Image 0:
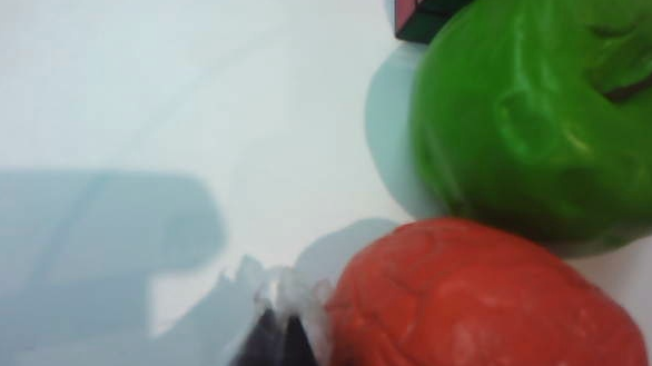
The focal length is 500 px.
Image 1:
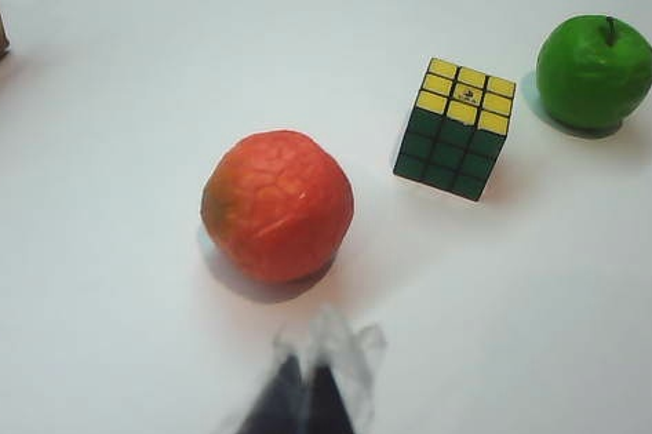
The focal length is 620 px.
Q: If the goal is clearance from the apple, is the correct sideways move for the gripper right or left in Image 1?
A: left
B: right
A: A
